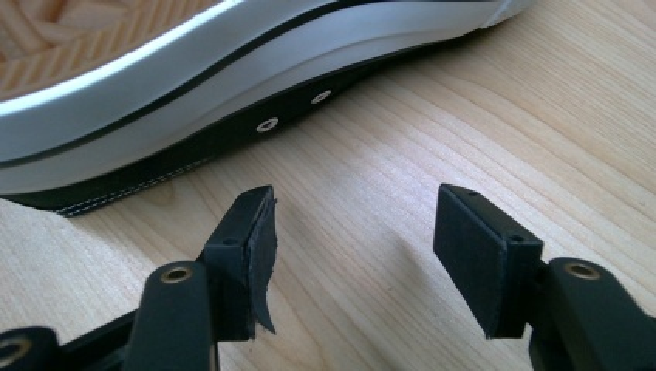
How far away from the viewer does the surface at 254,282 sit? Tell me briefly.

2.8 inches from the camera.

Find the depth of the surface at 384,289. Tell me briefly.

Approximately 4.5 inches.

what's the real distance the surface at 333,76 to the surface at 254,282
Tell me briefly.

Estimated: 2.9 inches.

